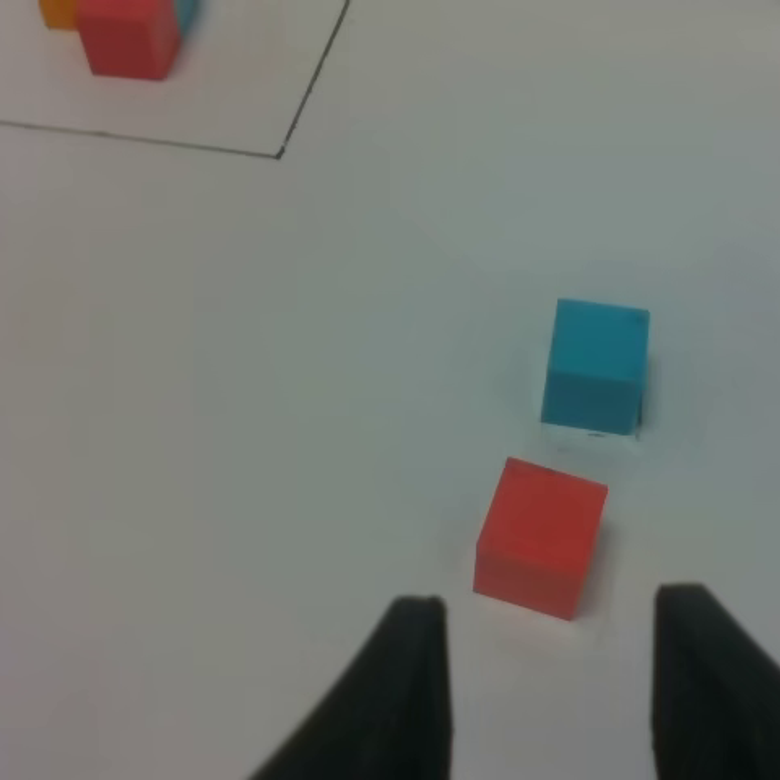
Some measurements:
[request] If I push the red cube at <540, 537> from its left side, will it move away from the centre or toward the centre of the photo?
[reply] Away from the centre.
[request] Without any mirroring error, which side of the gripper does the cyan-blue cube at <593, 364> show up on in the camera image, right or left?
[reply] Right.
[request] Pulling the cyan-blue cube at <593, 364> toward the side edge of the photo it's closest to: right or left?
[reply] Right.
